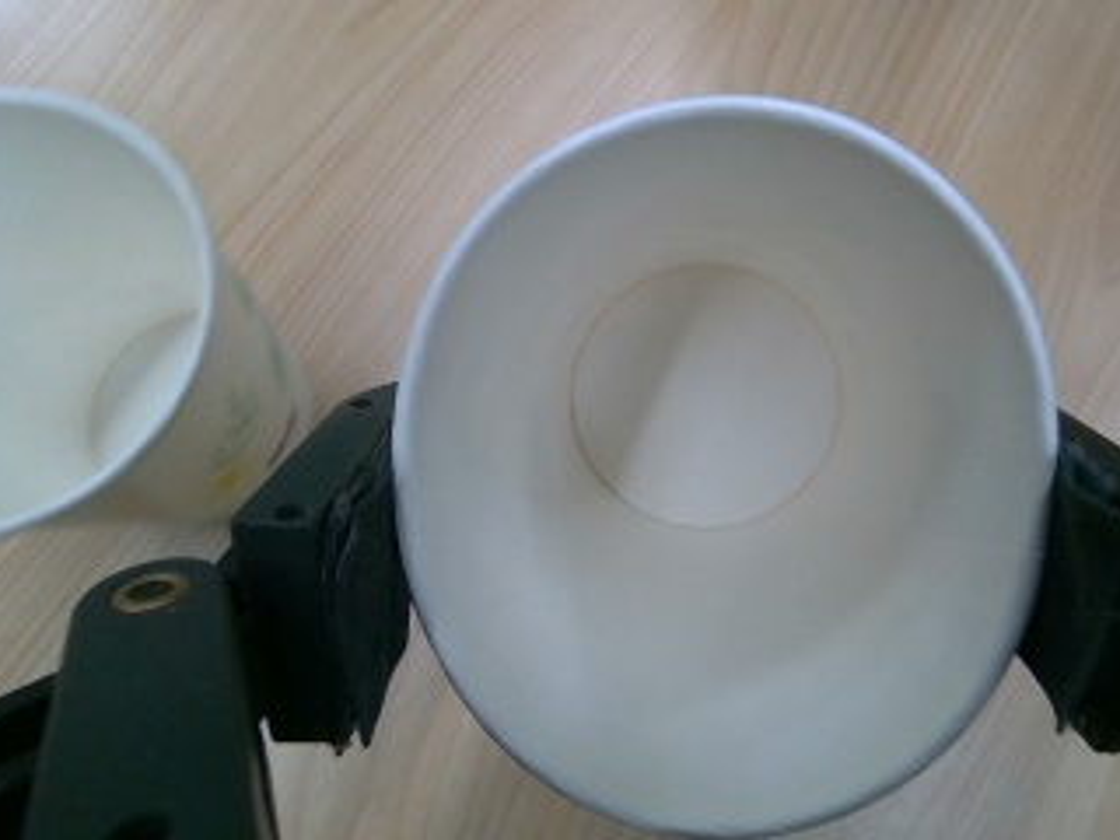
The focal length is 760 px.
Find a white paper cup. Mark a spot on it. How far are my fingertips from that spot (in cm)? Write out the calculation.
Where the fingertips would meet: at (676, 434), depth ≈ 11.2 cm
White paper cup: at (85, 376), depth ≈ 18.6 cm
Ahead = object depth - fingertip depth = 18.6 - 11.2 = 7.4 cm
Right of the fingertips ≈ -13.9 cm
Down from the fingertips ≈ -1.3 cm
Total distance = √(ahead² + right² + down²) = √(7.4² + (-13.9)² + (-1.3)²) = 15.8 cm
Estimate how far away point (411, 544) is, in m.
0.082
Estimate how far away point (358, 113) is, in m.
0.213
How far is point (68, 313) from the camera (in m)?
0.167
